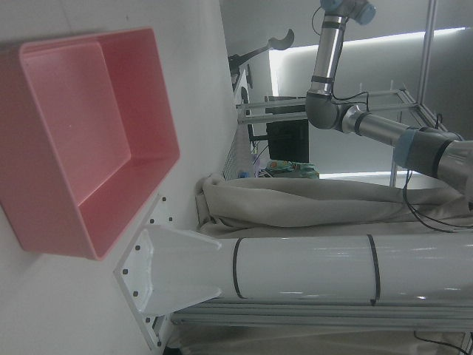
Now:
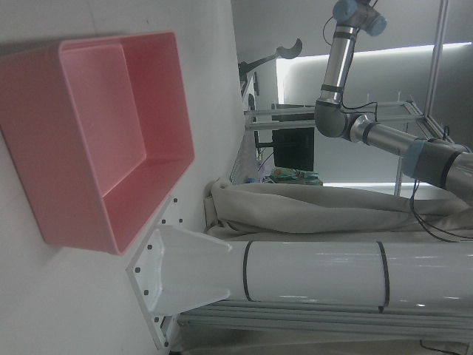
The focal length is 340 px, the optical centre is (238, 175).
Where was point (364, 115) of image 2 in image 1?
[356, 105]
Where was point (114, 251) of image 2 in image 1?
[93, 256]
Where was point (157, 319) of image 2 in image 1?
[148, 320]
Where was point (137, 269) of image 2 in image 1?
[125, 271]
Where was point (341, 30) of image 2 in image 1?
[330, 20]
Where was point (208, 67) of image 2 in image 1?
[195, 62]
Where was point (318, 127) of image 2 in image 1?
[310, 119]
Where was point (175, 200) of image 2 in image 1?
[164, 198]
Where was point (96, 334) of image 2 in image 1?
[83, 339]
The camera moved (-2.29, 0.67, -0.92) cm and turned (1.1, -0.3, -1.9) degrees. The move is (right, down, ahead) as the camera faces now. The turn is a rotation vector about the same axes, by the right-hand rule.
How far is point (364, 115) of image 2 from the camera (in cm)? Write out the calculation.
Same point in image 1: (356, 105)
Lens distortion: small
Without the rotation = (356, 105) rotated by (-1.1, 0.3, 1.9) degrees = (360, 116)
Parallax in x = 360 - 364 = -4 px, too small to triangulate
Depth by eye ≈ 131.0 cm
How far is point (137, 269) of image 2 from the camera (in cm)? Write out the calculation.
Same point in image 1: (125, 271)
Lens distortion: small
Without the rotation = (125, 271) rotated by (-1.1, 0.3, 1.9) degrees = (123, 274)
Parallax in x = 123 - 137 = -14 px
Pixels from centre = 123 - 238 = -115 px
Depth = (focal length × move right - pixels from centre × move ahead) / parallax = (340 × (-2.29) - (-115) × (-0.92)) / (-14) = (-778.6 - 105.8) / (-14) = -884.4 / (-14) = 63.2 cm
